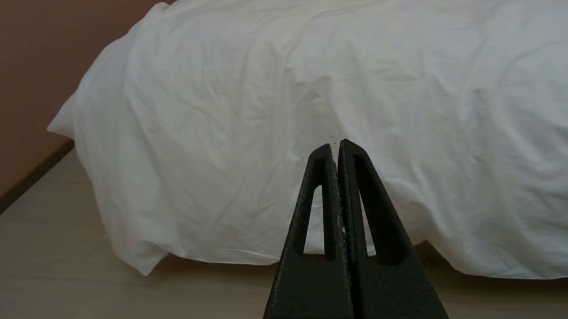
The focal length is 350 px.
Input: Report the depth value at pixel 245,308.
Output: About 84.6 cm.
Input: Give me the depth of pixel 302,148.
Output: About 61.9 cm from the camera.
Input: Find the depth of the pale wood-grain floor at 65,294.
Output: About 94.3 cm.
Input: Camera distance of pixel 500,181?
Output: 54.2 cm.
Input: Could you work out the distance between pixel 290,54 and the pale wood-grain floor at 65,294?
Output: approx 85.6 cm
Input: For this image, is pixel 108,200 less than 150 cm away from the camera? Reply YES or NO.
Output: YES
